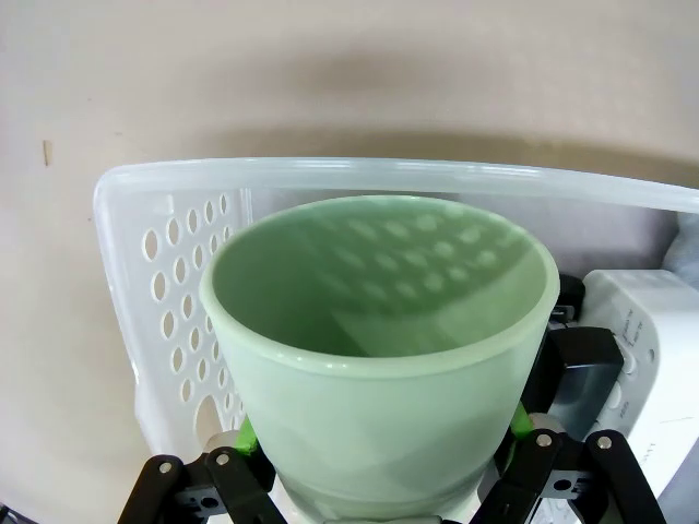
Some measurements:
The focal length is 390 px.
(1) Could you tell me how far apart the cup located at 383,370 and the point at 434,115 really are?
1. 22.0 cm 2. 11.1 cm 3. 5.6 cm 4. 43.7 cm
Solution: 2. 11.1 cm
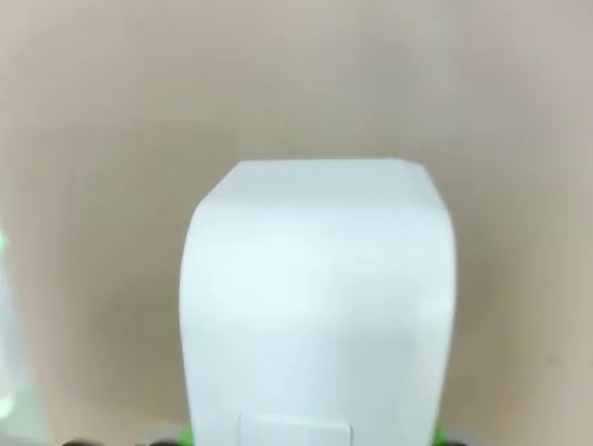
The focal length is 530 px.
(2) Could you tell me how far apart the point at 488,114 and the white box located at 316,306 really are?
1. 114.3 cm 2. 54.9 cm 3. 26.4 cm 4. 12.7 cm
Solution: 4. 12.7 cm
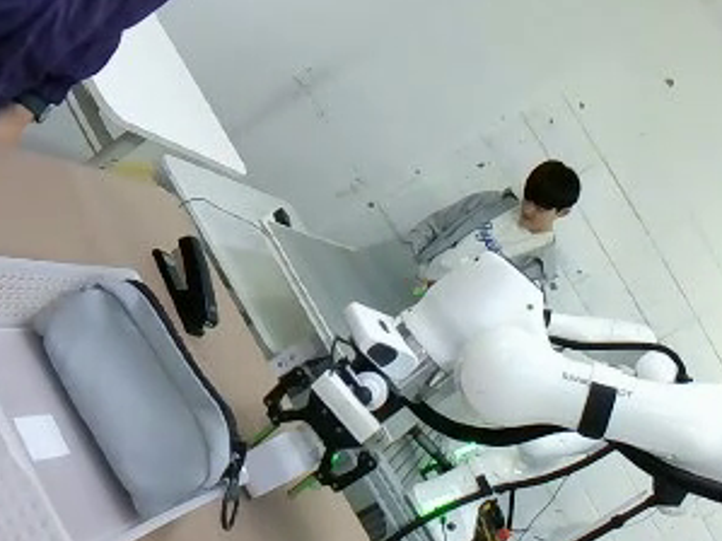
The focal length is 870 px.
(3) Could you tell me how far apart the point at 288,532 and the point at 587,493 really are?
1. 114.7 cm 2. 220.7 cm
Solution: 2. 220.7 cm
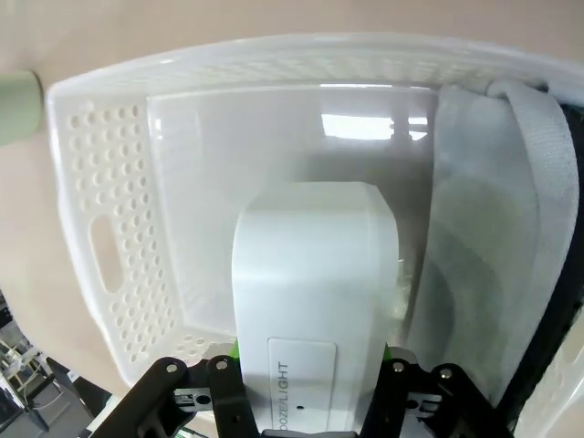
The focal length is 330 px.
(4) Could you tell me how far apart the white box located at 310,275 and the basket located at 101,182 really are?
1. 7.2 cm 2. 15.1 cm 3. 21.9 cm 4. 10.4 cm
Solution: 2. 15.1 cm
